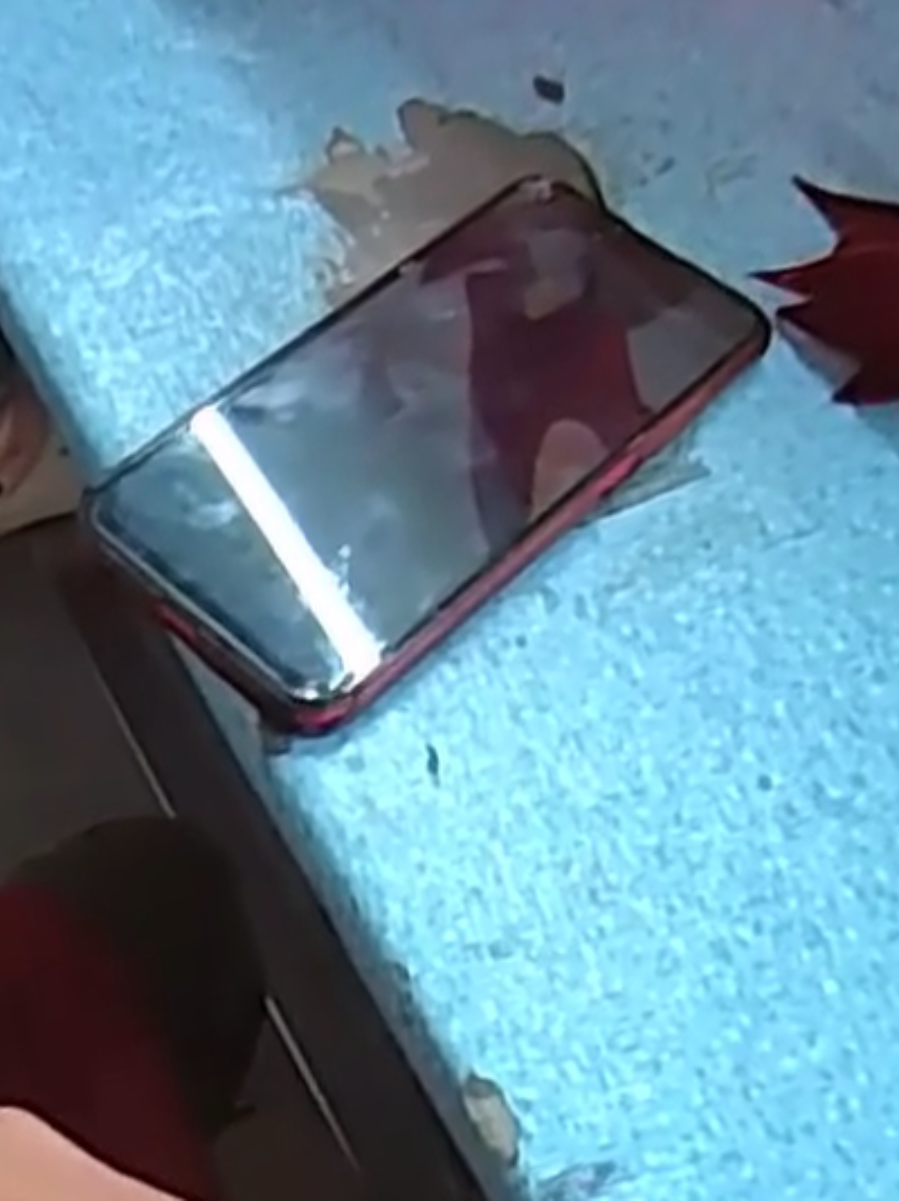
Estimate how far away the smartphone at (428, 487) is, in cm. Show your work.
Opposite edges: (178, 637), (643, 233)
True span across the line of sight ≈ 13.6 cm
Span in the image = √((643 - 178)² + (637 - 233)²) = 616 px
Focal length ≈ 1660 px
Distance from the camera = focal length · true span / span in the image = 1660 · 13.6 / 616 = 36.6 cm
